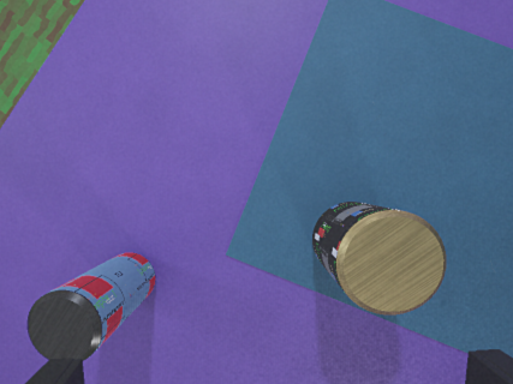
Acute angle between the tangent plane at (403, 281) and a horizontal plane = 0°
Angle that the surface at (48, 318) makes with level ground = 0°
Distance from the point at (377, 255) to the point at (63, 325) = 217 millimetres
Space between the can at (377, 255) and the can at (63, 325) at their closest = 164 millimetres
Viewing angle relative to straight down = 2°
